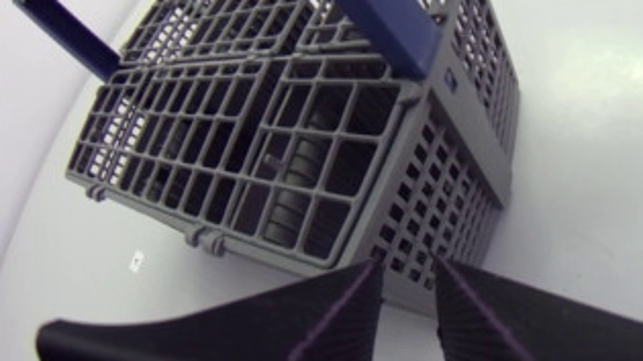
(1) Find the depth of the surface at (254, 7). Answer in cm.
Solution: Somewhere near 21.2 cm.
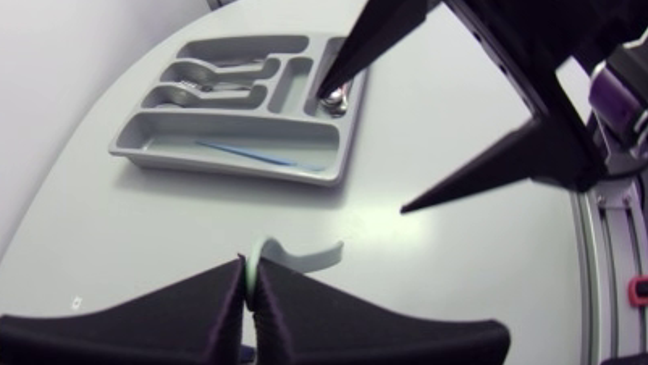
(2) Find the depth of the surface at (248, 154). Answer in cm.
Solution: Somewhere near 49.7 cm.
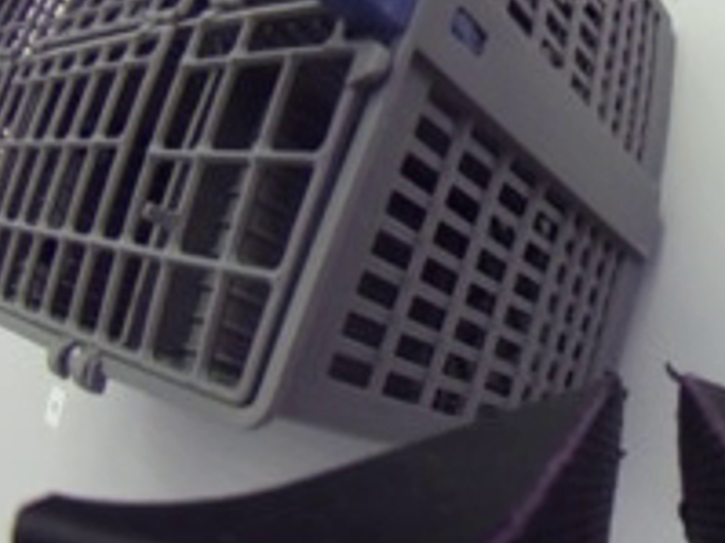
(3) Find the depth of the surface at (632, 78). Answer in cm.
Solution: Somewhere near 19.9 cm.
